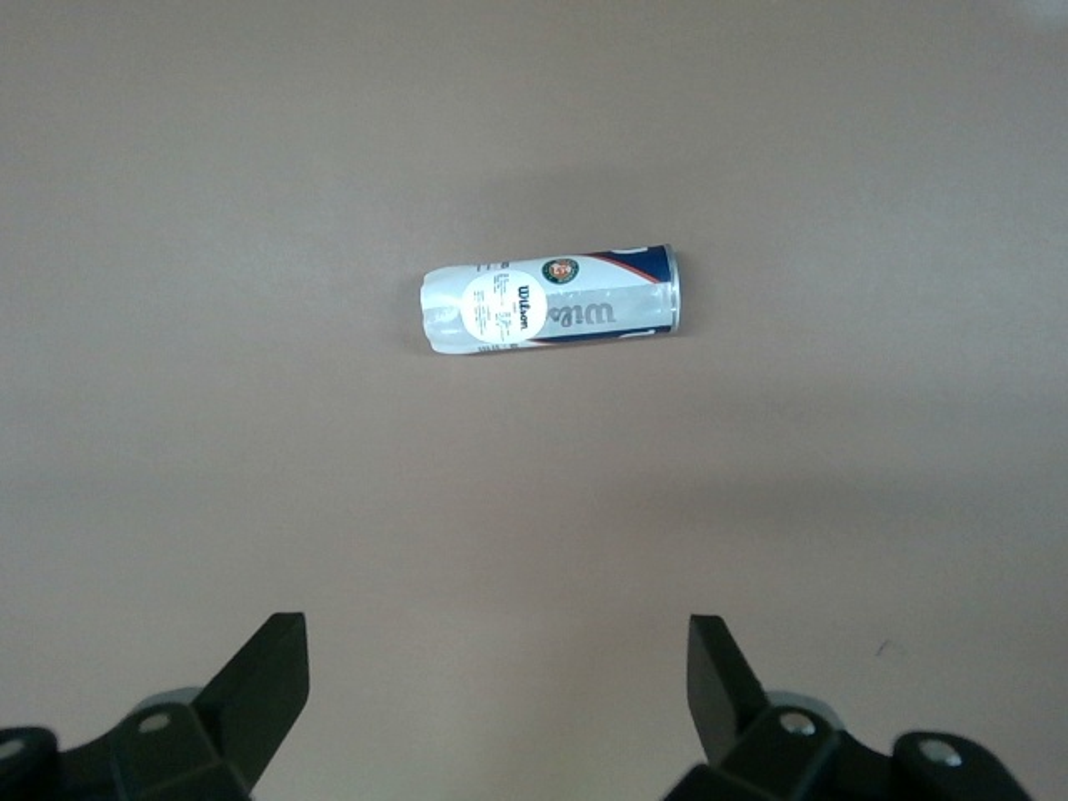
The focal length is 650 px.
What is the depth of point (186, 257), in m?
0.597
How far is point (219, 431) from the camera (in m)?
0.619
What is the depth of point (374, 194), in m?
0.585
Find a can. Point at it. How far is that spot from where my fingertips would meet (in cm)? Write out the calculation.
Where the fingertips would meet: pixel (498, 652), depth ≈ 16.4 cm
Can: pixel (613, 292), depth ≈ 52.1 cm
Ahead = object depth − fingertip depth = 52.1 − 16.4 = 35.7 cm
Right of the fingertips ≈ 7.0 cm
Down from the fingertips ≈ -15.5 cm
Total distance = √(ahead² + right² + down²) = √(35.7² + 7.0² + (-15.5)²) = 39.5 cm
